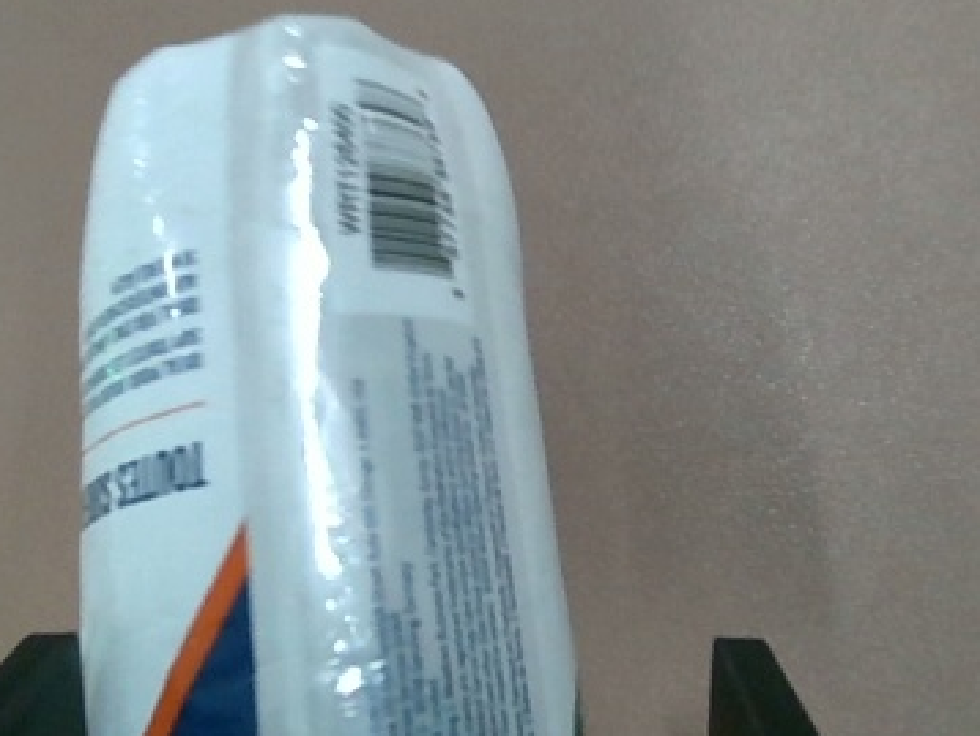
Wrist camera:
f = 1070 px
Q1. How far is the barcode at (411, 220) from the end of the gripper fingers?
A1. 75 millimetres

